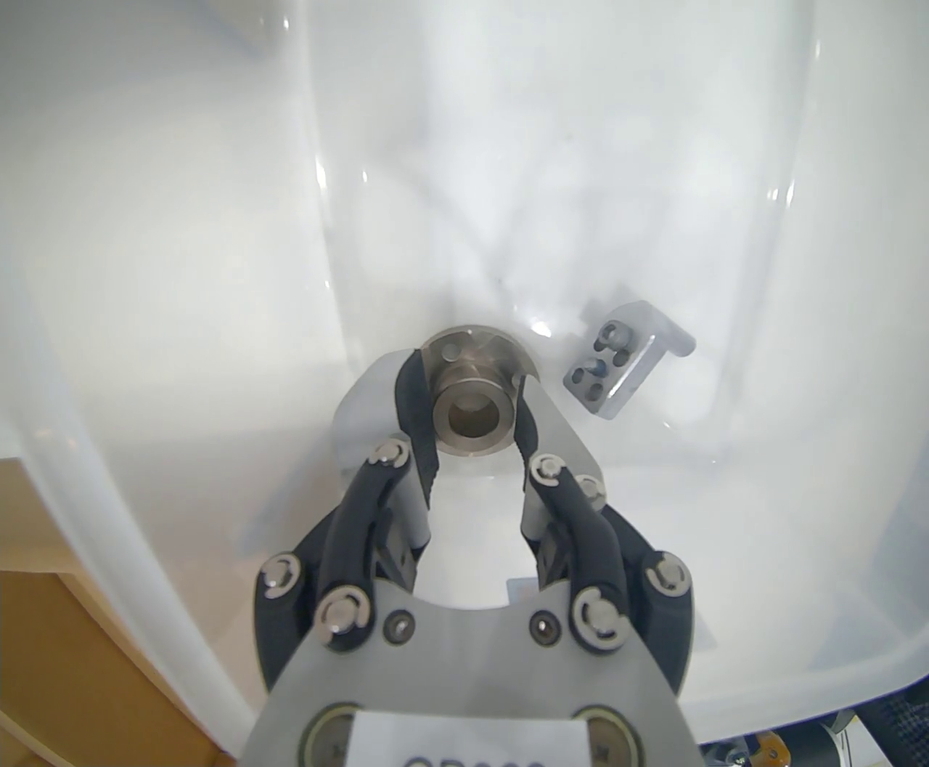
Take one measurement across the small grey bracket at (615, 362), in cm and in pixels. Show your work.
Actual size ≈ 4.3 cm
Endpoints: (575, 396), (668, 318)
Size in pixels = √((668 - 575)² + (396 - 318)²) = 121 px
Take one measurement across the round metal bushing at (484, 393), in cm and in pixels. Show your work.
Actual size ≈ 5.0 cm
Endpoints: (474, 326), (493, 451)
Size in pixels = √((493 - 474)² + (451 - 326)²) = 126 px
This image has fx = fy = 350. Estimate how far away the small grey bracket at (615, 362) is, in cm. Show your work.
Depth = focal length · actual size / size in pixels = 350 · 4.3 / 121 = 12.4 cm
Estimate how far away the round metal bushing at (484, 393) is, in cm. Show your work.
Depth = focal length · actual size / size in pixels = 350 · 5.0 / 126 = 13.9 cm
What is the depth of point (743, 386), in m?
0.151
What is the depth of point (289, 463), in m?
0.157
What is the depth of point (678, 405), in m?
0.157
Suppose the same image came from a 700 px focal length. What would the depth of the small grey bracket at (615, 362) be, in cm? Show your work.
Depth = focal length · actual size / size in pixels = 700 · 4.3 / 121 = 24.9 cm
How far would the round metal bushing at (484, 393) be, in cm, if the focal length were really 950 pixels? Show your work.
Depth = focal length · actual size / size in pixels = 950 · 5.0 / 126 = 37.7 cm
